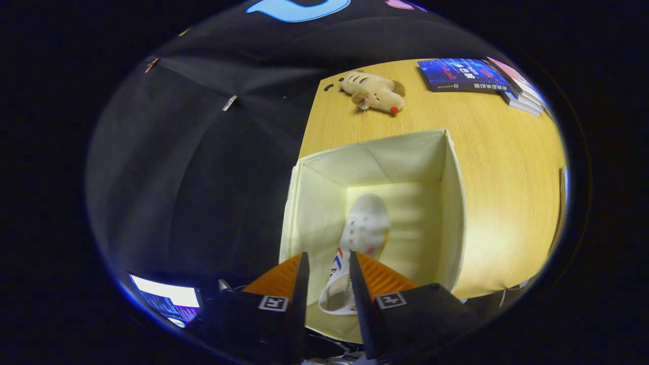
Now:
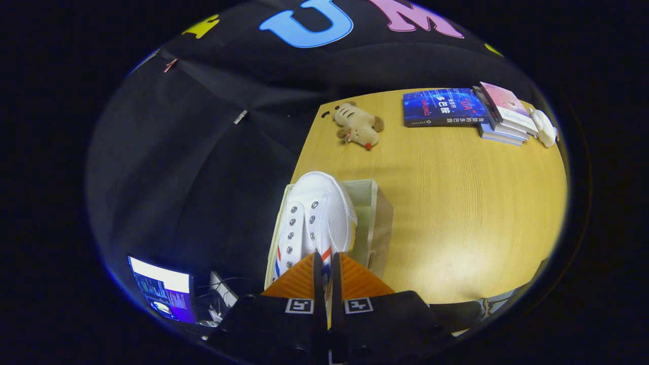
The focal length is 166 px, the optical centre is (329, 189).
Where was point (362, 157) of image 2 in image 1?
[387, 125]
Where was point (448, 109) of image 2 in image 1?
[472, 75]
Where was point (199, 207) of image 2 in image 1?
[192, 209]
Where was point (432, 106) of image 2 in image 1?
[454, 72]
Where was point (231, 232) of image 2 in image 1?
[234, 235]
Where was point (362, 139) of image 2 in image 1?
[385, 103]
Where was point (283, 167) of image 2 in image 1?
[284, 157]
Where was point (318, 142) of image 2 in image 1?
[325, 116]
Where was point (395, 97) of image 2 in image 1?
[408, 66]
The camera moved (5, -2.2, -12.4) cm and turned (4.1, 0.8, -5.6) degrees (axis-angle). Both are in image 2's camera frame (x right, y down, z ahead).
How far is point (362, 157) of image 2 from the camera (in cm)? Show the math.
In image 1: (387, 125)
Lens distortion: too large to triangulate
Estimated depth ≈ 49.5 cm
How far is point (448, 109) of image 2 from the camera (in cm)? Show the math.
In image 1: (472, 75)
Lens distortion: too large to triangulate
Estimated depth ≈ 33.7 cm
